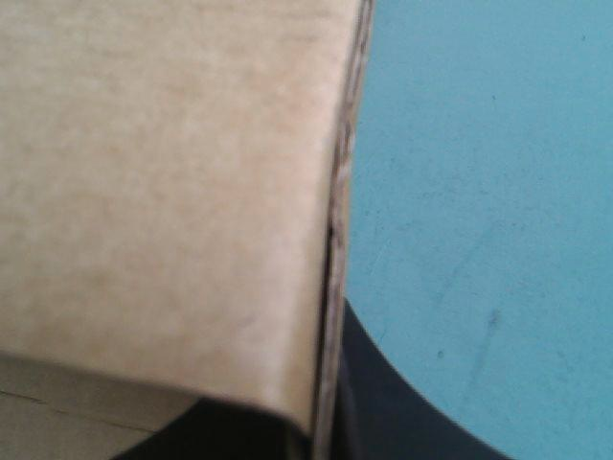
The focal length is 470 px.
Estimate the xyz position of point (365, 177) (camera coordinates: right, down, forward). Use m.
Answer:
(0.037, -0.019, 0.293)

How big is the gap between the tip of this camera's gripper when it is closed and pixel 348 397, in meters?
0.05

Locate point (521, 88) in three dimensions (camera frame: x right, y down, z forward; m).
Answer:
(0.145, -0.080, 0.320)

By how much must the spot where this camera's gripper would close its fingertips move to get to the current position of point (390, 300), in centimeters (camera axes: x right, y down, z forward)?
(4.7, 2.0, 14.6)

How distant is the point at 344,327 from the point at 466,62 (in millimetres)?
273

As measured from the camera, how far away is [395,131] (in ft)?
1.00

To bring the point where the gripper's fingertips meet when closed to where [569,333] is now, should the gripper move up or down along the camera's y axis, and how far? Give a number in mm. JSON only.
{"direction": "down", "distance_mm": 38}

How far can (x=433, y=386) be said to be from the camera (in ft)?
0.83

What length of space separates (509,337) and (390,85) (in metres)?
0.17

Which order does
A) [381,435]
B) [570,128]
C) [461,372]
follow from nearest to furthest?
[381,435] < [461,372] < [570,128]

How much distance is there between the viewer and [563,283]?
27.7cm

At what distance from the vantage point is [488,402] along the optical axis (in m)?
0.25

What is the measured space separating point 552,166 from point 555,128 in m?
0.03

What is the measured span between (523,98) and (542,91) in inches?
0.59

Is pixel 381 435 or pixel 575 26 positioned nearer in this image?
pixel 381 435

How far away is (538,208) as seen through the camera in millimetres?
292

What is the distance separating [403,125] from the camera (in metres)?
0.31

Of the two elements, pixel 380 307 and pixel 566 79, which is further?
pixel 566 79

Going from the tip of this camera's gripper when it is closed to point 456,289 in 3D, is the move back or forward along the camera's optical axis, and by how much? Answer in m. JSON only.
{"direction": "forward", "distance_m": 0.150}

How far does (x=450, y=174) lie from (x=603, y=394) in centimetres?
14.5

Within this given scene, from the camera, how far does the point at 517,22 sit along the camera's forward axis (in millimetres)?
339

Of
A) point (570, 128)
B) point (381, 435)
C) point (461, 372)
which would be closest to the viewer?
point (381, 435)

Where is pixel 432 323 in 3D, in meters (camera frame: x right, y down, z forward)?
(0.071, 0.064, 0.265)

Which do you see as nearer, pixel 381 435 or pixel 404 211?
pixel 381 435

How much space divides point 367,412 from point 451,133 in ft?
0.86

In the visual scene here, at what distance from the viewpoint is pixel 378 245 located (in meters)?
0.28

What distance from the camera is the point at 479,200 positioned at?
0.955 ft
